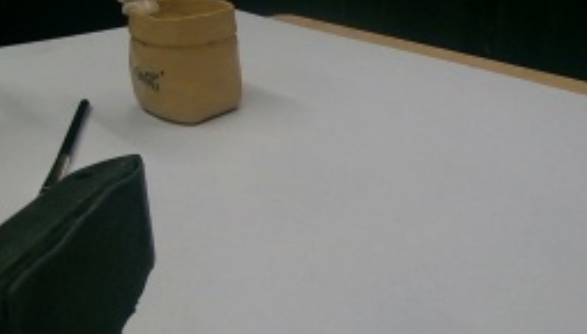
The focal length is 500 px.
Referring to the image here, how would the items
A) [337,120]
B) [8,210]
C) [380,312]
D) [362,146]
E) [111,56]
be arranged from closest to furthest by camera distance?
[380,312], [8,210], [362,146], [337,120], [111,56]

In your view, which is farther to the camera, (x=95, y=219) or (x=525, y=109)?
(x=525, y=109)

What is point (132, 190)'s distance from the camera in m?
0.082

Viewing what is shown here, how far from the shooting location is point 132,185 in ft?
0.268

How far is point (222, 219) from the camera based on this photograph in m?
0.258

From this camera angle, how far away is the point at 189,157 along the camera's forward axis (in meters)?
0.318

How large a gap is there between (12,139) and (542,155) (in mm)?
347

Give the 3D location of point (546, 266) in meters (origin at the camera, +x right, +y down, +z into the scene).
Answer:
(0.113, 0.044, 0.215)

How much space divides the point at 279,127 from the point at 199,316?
17.6 centimetres

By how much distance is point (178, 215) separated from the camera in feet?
0.862

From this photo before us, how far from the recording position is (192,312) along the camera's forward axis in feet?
0.668

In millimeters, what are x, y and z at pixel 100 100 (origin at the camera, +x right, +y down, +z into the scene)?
(-151, -53, 408)

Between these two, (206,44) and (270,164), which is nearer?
(270,164)

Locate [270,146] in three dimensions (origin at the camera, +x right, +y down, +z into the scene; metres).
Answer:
(-0.014, -0.014, 0.329)

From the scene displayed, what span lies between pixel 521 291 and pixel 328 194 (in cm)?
11.1

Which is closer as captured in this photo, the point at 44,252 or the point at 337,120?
the point at 44,252

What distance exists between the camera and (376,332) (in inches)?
7.42

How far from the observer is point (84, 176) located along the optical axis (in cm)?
8.3

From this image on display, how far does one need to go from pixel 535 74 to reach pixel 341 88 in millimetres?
226

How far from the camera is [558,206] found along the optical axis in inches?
10.01

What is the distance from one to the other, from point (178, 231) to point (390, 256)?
4.03 inches

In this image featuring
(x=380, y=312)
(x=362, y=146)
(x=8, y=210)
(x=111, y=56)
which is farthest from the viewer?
(x=111, y=56)

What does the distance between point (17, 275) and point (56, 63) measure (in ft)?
1.602
